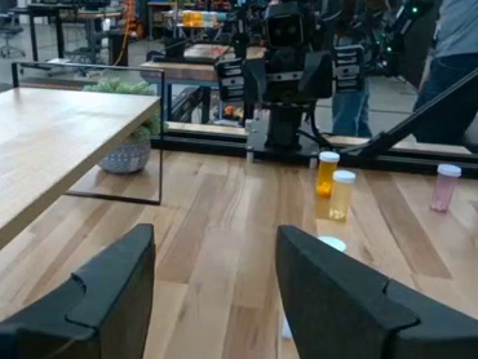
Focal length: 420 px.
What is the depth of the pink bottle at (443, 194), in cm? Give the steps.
Actual size ≈ 6.5 cm
Edges: (440, 212), (450, 165)
Size in pixels = √((450 - 440)² + (212 - 165)²) = 48 px
Distance = focal length × actual size / size in pixels = 420 × 6.5 / 48 = 56.9 cm
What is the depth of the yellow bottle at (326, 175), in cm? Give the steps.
Actual size ≈ 6.5 cm
Edges: (325, 197), (329, 153)
Size in pixels = √((329 - 325)² + (197 - 153)²) = 44 px
Distance = focal length × actual size / size in pixels = 420 × 6.5 / 44 = 62.0 cm
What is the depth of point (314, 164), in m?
0.705
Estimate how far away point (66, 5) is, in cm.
400.5
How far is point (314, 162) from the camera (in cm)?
70.4
